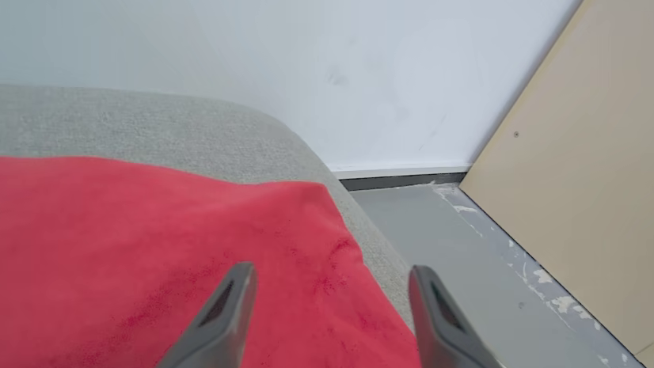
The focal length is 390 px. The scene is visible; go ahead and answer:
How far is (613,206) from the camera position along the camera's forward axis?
2.399 ft

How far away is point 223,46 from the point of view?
56.9cm

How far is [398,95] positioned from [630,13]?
434mm

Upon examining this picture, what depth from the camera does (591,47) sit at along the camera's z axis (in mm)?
764

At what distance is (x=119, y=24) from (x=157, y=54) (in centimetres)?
5.5

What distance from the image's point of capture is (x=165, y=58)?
53.7cm

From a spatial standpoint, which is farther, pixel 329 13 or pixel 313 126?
pixel 313 126

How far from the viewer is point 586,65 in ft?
2.54

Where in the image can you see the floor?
(503, 292)

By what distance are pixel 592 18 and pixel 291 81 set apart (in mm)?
602

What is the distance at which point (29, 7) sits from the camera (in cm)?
42.9

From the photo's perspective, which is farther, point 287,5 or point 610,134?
point 610,134

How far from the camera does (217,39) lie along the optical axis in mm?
558

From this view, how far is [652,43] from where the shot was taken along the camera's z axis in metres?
0.67

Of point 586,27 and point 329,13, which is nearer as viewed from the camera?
point 329,13

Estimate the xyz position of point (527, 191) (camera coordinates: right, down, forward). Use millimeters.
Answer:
(461, 18, 888)

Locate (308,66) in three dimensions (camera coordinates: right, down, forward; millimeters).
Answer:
(-32, -192, 660)

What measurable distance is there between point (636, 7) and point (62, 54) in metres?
0.90
